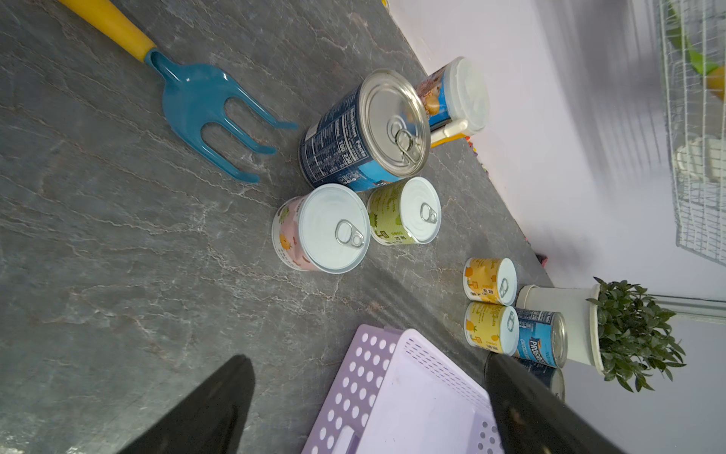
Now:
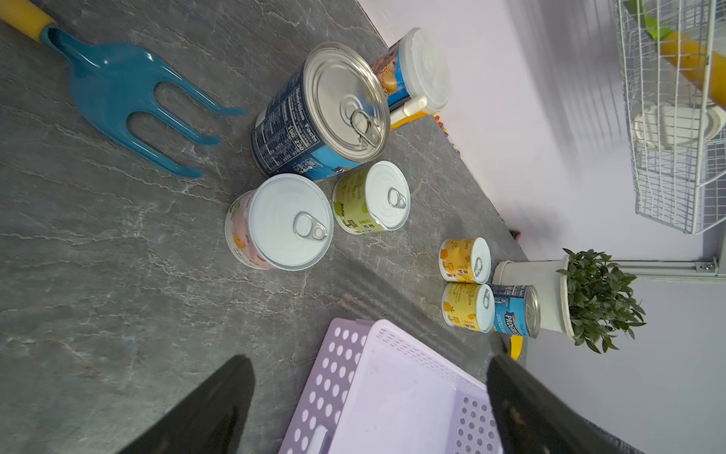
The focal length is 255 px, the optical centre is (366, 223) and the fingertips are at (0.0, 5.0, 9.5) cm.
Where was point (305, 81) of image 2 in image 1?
[360, 102]
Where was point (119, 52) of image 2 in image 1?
[200, 71]
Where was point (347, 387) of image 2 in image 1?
[375, 391]
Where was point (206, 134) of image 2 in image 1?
[262, 144]
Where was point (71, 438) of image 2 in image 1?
[134, 405]
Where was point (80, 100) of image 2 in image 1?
[168, 111]
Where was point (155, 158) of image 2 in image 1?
[221, 163]
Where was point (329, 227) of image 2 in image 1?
[366, 236]
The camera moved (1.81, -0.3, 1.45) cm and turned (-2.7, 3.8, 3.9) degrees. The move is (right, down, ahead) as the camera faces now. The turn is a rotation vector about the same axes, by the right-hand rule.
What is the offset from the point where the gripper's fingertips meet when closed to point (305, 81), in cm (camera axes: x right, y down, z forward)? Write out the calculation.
In image 1: (360, 102)
Lens distortion: small
Corrected for the turn = (360, 102) rotated by (2.7, -3.8, -3.9) degrees = (334, 88)
Shift in x = 334 - 305 = 29 px
Pixels from centre = 334 - 366 = -32 px
Depth = (focal length · move right - pixels from centre · move ahead) / shift = (255 · 1.81 - (-32) · 1.45) / 29 = (461.55 - (-46.4)) / 29 = 507.95 / 29 = 17.5 cm
Right of the camera ≈ -4.2 cm
Down from the camera ≈ -9.2 cm
From the fingertips = (right, down, depth) - fingertips = (-4.2, -9.2, 17.5) - (0.0, 5.0, 9.5) = (-4.2, -14.2, 8.0) cm
Between the fingers? no
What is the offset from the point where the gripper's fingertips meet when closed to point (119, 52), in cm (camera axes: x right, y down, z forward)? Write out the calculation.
In image 1: (200, 71)
Lens distortion: small
Corrected for the turn = (200, 71) rotated by (2.7, -3.8, -3.9) degrees = (158, 59)
Shift in x = 158 - 119 = 39 px
Pixels from centre = 158 - 366 = -208 px
Depth = (focal length · move right - pixels from centre · move ahead) / shift = (255 · 1.81 - (-208) · 1.45) / 39 = (461.55 - (-301.6)) / 39 = 763.15 / 39 = 19.6 cm
Right of the camera ≈ -19.1 cm
Down from the camera ≈ -12.4 cm
From the fingertips = (right, down, depth) - fingertips = (-19.1, -12.4, 19.6) - (0.0, 5.0, 9.5) = (-19.1, -17.4, 10.1) cm
Between the fingers? no
